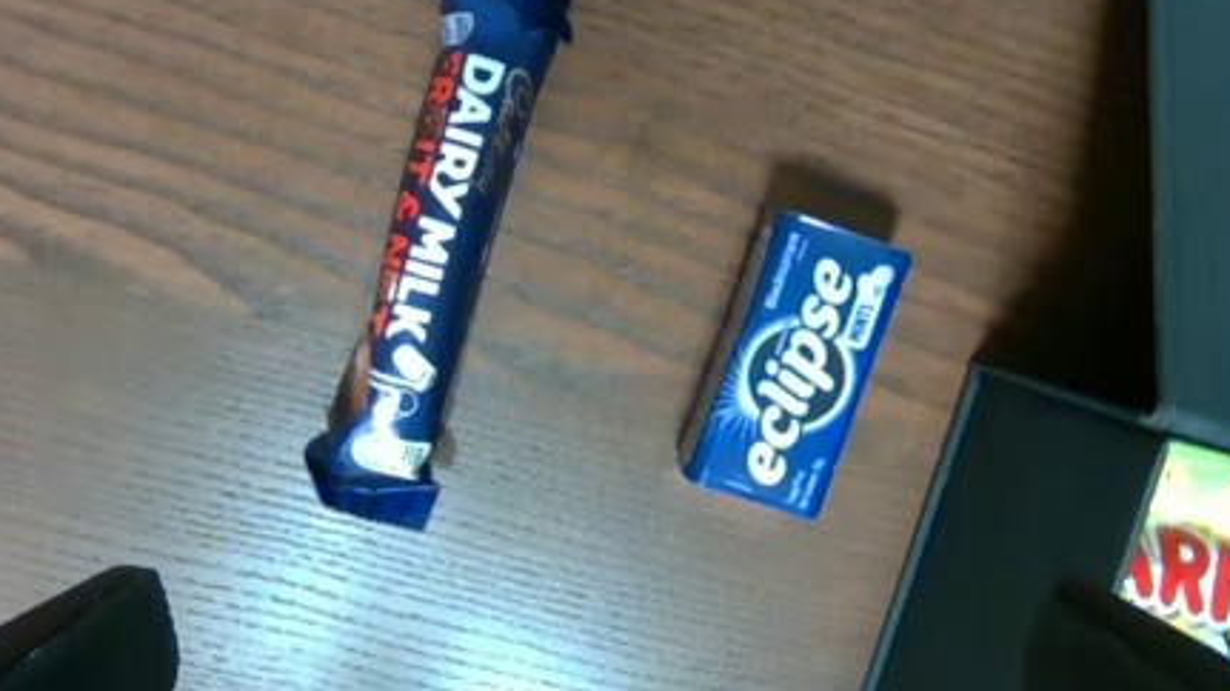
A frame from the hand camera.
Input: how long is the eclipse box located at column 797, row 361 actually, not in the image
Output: 7.6 cm
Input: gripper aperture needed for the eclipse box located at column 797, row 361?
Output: 4.1 cm
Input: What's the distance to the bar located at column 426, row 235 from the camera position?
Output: 22.9 cm
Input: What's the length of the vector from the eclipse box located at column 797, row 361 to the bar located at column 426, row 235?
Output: 10.1 cm
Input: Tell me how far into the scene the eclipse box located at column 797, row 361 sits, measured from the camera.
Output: 24.4 cm
